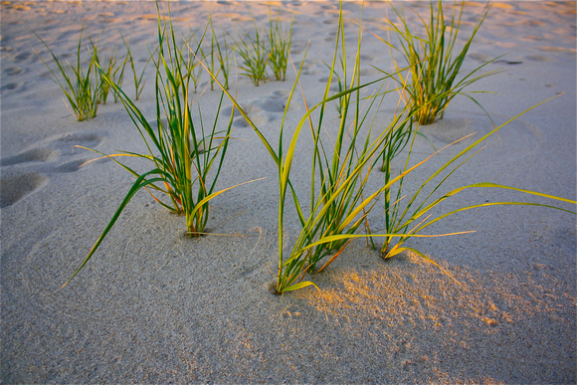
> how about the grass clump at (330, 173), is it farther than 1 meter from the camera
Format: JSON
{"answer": false}
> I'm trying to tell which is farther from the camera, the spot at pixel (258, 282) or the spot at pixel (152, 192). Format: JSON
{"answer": "spot at pixel (152, 192)"}
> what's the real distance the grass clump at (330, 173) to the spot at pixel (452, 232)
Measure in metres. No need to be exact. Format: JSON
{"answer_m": 0.33}
